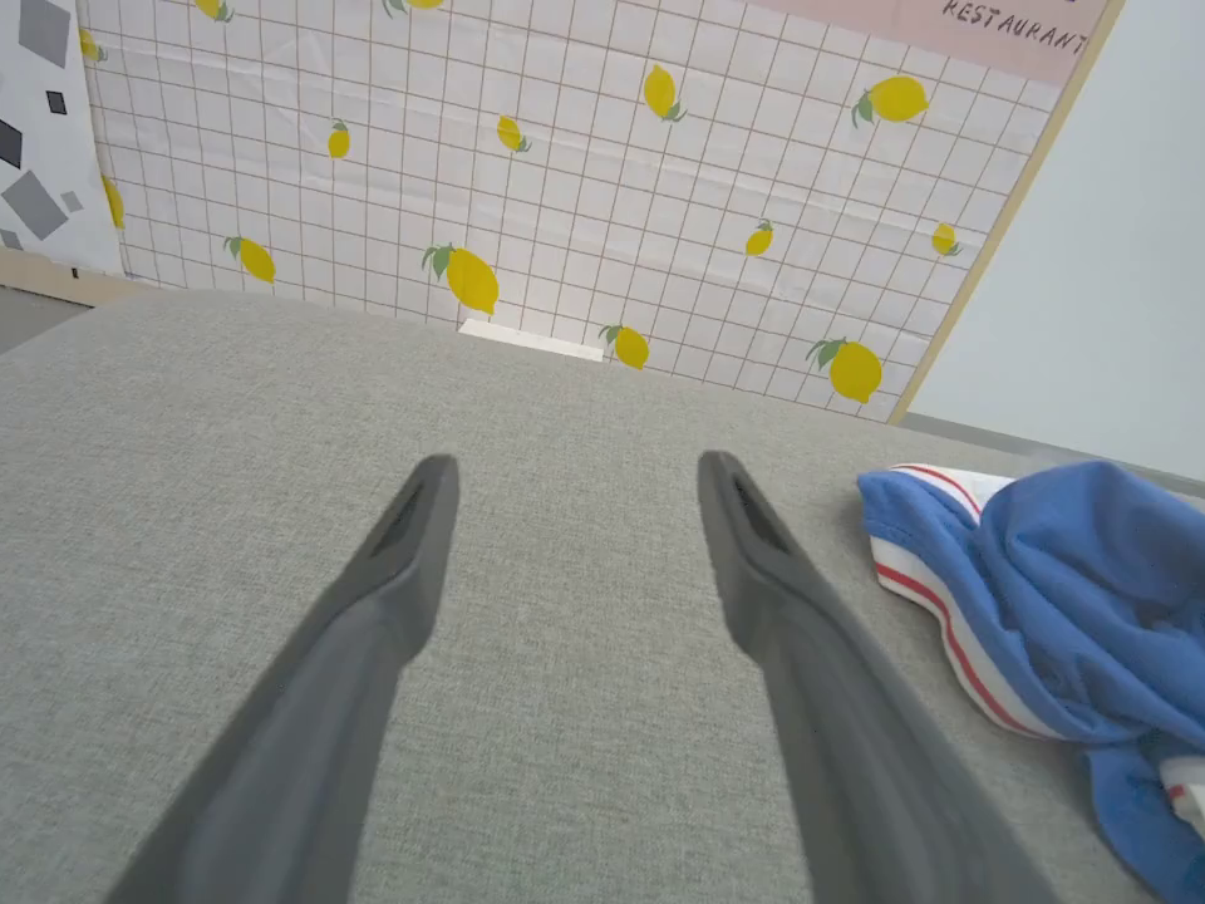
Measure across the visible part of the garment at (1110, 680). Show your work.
Real size ≈ 13.0 cm
Edges: (1110, 465), (1110, 843)
Size in the image = 843 - 465 = 378 px
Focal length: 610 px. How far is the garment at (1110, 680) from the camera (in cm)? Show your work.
Depth = focal length · real size / size in the image = 610 · 13.0 / 378 = 21.0 cm
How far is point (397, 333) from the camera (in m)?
0.408
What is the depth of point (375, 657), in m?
0.076
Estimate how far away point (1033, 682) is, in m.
0.201
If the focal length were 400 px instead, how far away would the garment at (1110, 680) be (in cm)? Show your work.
Depth = focal length · real size / size in the image = 400 · 13.0 / 378 = 13.8 cm
